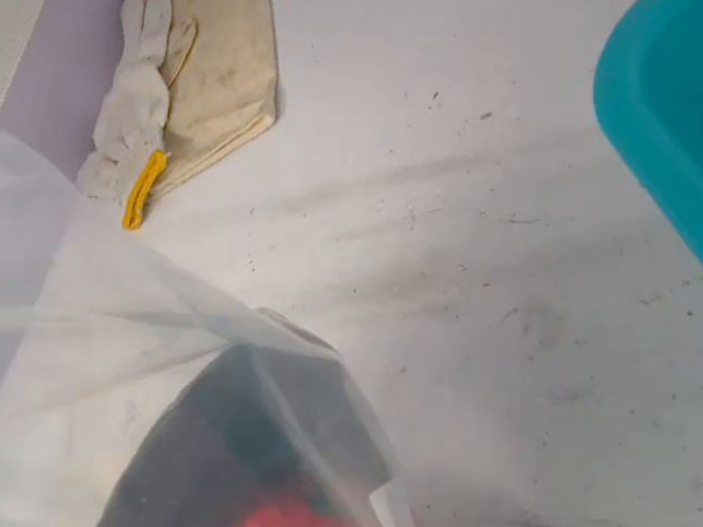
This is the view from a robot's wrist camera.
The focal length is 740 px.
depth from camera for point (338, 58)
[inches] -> 19.8 in
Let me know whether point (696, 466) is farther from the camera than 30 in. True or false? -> False
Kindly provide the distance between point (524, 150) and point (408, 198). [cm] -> 6.1 cm
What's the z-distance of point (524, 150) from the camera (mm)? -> 413 mm
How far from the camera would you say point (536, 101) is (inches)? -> 16.5 in
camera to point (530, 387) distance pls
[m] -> 0.367 m
